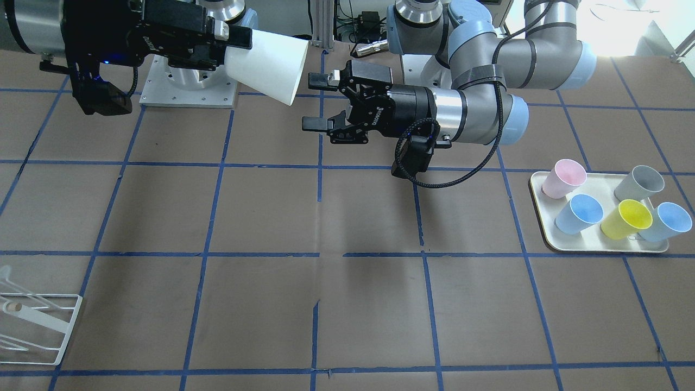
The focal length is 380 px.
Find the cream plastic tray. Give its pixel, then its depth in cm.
(577, 210), 89.5 cm
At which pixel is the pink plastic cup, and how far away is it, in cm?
(567, 175), 93.9 cm
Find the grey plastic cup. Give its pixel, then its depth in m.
(644, 181), 0.932 m
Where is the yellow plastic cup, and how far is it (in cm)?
(631, 217), 88.4 cm
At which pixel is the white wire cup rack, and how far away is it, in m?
(17, 311), 0.609 m
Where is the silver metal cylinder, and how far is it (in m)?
(376, 46), 1.179 m
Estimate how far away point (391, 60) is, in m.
1.177
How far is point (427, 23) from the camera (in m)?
0.898
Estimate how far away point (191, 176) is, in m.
0.941
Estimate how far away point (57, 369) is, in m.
0.714
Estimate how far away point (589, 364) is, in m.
0.767
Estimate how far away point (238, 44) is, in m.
0.416
